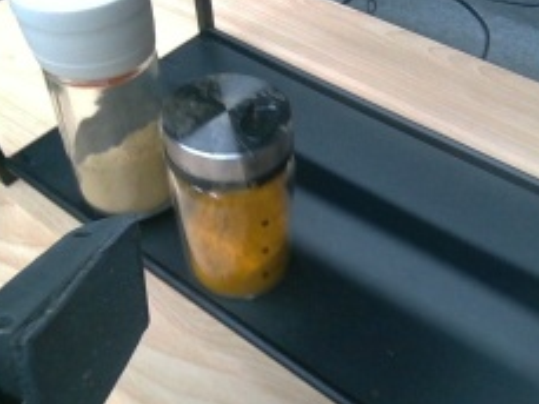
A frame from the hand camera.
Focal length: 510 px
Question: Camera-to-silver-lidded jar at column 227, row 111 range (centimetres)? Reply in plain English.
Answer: I'd say 20.2 centimeters.

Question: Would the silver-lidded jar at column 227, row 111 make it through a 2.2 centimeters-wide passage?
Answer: No.

